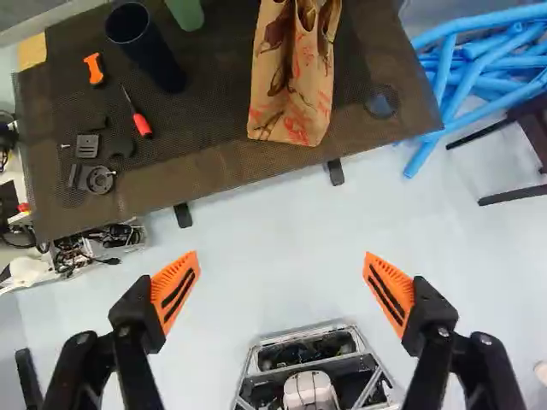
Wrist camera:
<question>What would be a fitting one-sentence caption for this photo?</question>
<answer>Two orange-tipped grippers reach toward a workbench holding a paper bag, a dark cup and small tools.</answer>
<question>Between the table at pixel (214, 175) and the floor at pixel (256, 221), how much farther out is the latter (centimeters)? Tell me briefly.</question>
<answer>About 64.0cm.</answer>
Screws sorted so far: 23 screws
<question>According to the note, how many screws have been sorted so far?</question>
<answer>23 screws</answer>
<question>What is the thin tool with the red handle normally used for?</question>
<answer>Turning screws</answer>
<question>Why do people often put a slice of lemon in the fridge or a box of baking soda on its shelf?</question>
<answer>They do it to help reduce unpleasant smells inside the fridge.</answer>
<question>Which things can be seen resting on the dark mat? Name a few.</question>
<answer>Paper bag, dark cup, screwdriver, small grey parts</answer>
